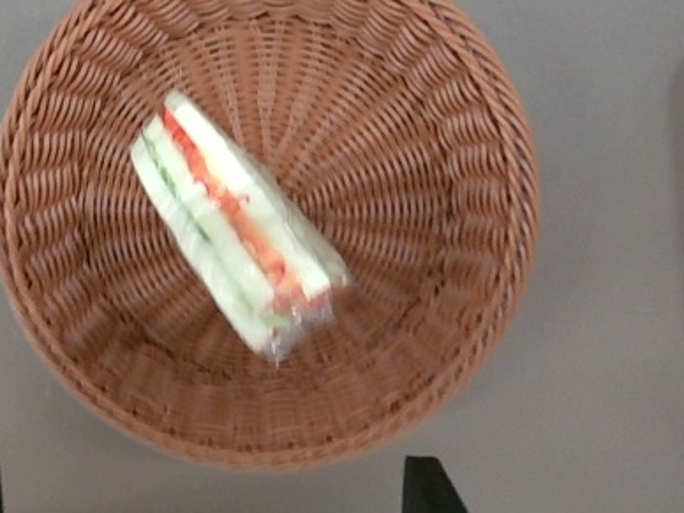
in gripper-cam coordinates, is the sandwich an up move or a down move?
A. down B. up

B

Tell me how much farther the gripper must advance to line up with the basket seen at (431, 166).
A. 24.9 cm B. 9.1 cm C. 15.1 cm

A

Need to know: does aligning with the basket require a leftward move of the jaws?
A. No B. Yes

A

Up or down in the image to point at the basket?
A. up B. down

A

